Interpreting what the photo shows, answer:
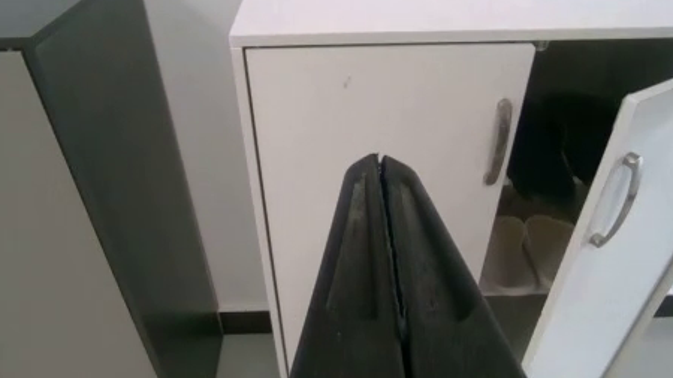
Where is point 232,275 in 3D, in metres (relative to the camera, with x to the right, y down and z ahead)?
(-0.197, 0.164, 0.929)

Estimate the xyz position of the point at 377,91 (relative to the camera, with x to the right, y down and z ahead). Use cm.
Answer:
(3.5, -8.3, 41.9)

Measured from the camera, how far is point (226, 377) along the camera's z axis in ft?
3.09

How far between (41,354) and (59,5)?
0.44 meters

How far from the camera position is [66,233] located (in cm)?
51.0

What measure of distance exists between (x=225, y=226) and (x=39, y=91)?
0.46 meters

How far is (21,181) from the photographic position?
467 millimetres

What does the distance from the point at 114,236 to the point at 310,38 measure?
0.32 m

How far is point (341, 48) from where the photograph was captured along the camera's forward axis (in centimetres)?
40.0

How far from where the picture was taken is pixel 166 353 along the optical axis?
2.285ft

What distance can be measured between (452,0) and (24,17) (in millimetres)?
393

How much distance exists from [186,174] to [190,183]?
1.7cm

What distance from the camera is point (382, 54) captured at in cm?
40.4

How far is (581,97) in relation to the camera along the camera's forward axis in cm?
65.8

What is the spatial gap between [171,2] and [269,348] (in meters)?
0.67

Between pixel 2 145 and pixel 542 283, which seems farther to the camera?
pixel 542 283

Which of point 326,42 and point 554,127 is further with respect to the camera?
point 554,127

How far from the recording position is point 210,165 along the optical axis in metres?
0.78

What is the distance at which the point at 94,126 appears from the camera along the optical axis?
51.0 centimetres

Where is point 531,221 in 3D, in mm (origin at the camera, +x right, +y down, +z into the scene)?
(292, 49, 730)

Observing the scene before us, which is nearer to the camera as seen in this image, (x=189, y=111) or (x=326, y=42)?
(x=326, y=42)
